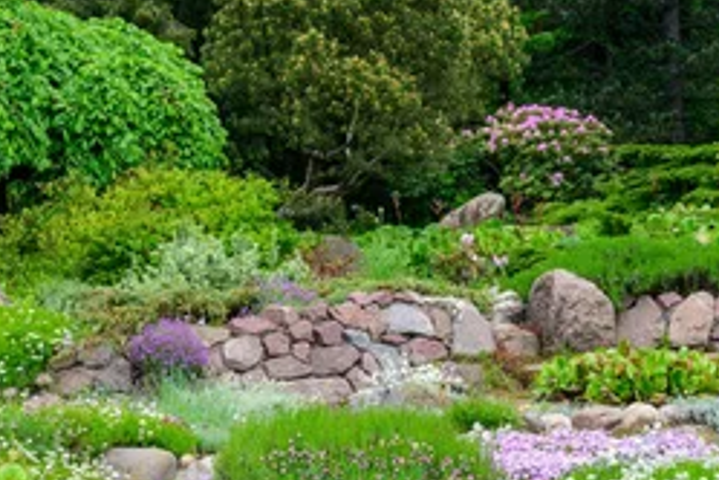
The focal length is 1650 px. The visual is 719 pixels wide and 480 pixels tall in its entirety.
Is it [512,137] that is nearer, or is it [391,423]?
[391,423]

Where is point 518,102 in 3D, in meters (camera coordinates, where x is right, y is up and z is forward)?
(2.38, 2.05, 24.69)

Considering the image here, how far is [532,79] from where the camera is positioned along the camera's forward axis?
82.5ft

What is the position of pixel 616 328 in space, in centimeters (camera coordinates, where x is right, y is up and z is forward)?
(196, -67, 1256)

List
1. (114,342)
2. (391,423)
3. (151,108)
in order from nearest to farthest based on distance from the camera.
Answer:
(391,423)
(114,342)
(151,108)

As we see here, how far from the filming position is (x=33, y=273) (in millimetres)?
13849

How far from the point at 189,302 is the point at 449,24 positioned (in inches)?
281

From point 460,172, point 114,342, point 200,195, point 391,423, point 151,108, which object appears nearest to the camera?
point 391,423

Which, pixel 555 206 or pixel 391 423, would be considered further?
pixel 555 206

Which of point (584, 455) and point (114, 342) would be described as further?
point (114, 342)

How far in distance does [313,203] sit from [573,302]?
5.82 metres

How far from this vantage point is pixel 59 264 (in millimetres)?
13583

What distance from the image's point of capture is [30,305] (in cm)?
1198

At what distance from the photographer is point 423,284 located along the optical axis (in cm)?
1279

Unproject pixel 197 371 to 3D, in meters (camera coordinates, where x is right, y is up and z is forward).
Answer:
(-1.08, -0.88, 11.03)

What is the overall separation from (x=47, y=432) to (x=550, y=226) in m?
8.11

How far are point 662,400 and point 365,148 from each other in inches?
330

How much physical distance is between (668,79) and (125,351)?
47.7 feet

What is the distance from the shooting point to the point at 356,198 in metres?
21.2

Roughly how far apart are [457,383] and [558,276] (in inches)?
75.1

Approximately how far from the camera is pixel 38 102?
1625 cm

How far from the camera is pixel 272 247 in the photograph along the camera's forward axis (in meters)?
13.7

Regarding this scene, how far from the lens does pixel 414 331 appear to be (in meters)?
12.2
